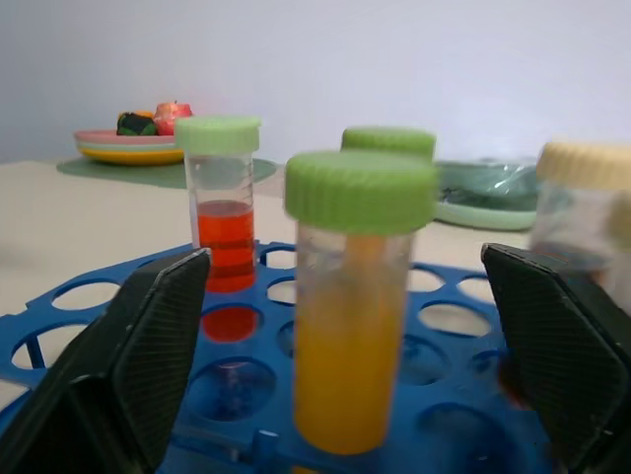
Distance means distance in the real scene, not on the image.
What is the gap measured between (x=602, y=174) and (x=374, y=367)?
9.7 cm

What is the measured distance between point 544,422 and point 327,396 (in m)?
0.047

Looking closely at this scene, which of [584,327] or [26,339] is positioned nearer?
[584,327]

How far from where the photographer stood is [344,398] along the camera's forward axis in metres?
0.096

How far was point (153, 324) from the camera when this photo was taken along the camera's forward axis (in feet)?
0.216

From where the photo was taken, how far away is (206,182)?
158mm

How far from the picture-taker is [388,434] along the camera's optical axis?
104mm

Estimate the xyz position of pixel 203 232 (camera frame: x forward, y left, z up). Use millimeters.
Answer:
(168, 45, 2)

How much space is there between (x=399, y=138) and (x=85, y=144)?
593mm

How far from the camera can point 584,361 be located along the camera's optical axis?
0.062m

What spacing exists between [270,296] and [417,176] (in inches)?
5.21

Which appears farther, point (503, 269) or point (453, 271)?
point (453, 271)

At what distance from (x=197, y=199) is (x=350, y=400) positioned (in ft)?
0.340

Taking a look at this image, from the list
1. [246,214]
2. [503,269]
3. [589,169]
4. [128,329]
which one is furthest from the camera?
[246,214]

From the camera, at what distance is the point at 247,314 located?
16.7 cm

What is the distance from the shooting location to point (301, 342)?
10.2cm

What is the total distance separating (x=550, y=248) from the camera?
0.448 ft

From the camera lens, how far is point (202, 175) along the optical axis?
0.156 metres

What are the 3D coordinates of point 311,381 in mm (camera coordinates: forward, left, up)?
(100, -1, -38)

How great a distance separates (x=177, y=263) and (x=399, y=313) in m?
0.056

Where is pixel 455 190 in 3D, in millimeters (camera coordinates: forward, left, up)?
(425, -163, 51)

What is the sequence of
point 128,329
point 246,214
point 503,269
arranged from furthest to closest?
point 246,214
point 503,269
point 128,329
